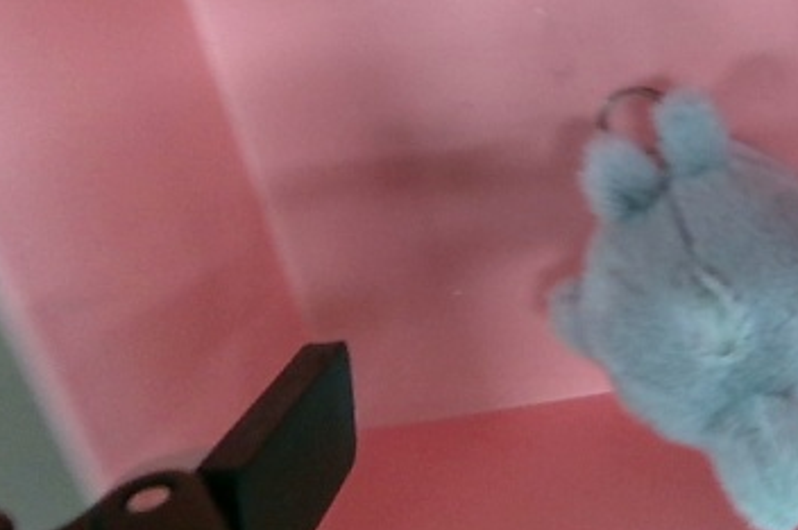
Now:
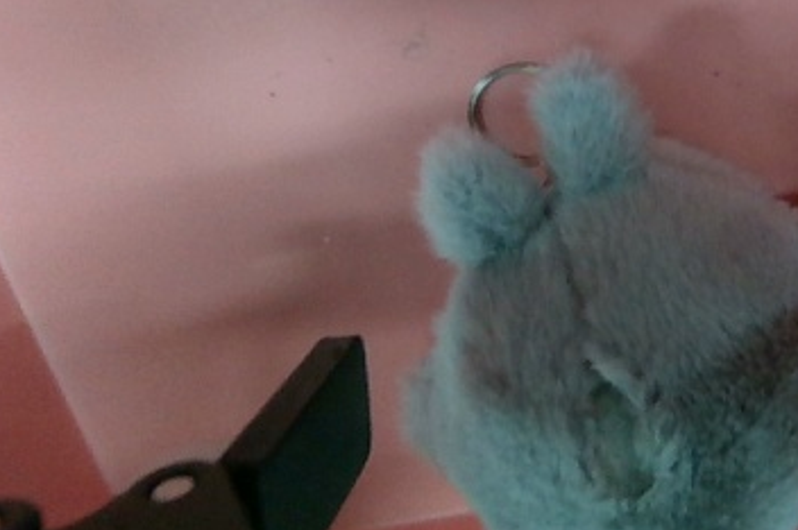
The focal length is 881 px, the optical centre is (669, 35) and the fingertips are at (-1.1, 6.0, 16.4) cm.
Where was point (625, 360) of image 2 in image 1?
[718, 276]
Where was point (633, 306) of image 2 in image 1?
[722, 245]
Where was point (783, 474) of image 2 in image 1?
out of view
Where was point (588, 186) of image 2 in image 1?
[691, 171]
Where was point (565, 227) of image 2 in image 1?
[677, 197]
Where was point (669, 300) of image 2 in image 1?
[744, 241]
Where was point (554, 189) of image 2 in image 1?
[669, 172]
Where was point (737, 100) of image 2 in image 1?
[778, 115]
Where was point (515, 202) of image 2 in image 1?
[645, 180]
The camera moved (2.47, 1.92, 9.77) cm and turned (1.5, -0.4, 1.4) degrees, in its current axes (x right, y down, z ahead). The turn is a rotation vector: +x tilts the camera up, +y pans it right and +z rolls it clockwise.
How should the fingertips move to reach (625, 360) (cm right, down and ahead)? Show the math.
Same point in image 1: (718, 276)
Lens distortion: small
Without the rotation = (718, 276) rotated by (-1.5, 0.4, -1.4) degrees = (731, 300)
Disparity in x = 731 - 625 = 106 px
Pixels from centre = 731 - 669 = 62 px
Depth = (focal length * move right - pixels from centre * move ahead) / disparity = (881 * 2.47 - 62 * 9.77) / 106 = (2176.07 - 605.74) / 106 = 1570.33 / 106 = 14.8 cm
Right of the camera = (x - centre x) * depth / focal length = (625 - 669) * 14.8 / 881 = -0.7 cm
Down from the camera = (y - centre y) * depth / focal length = (360 - 35) * 14.8 / 881 = 5.5 cm
From the fingertips = (right, down, depth) - fingertips = (-0.7, 5.5, 14.8) - (-1.1, 6.0, 16.4) = (0.4, -0.5, -1.6) cm
If I closed now, would that point be between the fingertips? yes
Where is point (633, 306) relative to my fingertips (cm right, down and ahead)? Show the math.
Same point in image 1: (722, 245)
Lens distortion: small
Without the rotation = (722, 245) rotated by (-1.5, 0.4, -1.4) degrees = (734, 268)
Disparity in x = 734 - 633 = 101 px
Pixels from centre = 734 - 669 = 65 px
Depth = (focal length * move right - pixels from centre * move ahead) / disparity = (881 * 2.47 - 65 * 9.77) / 101 = (2176.07 - 635.05) / 101 = 1541.02 / 101 = 15.3 cm
Right of the camera = (x - centre x) * depth / focal length = (633 - 669) * 15.3 / 881 = -0.6 cm
Down from the camera = (y - centre y) * depth / focal length = (306 - 35) * 15.3 / 881 = 4.7 cm
From the fingertips = (right, down, depth) - fingertips = (-0.6, 4.7, 15.3) - (-1.1, 6.0, 16.4) = (0.5, -1.3, -1.1) cm
If I closed now, would that point be between the fingertips? maybe
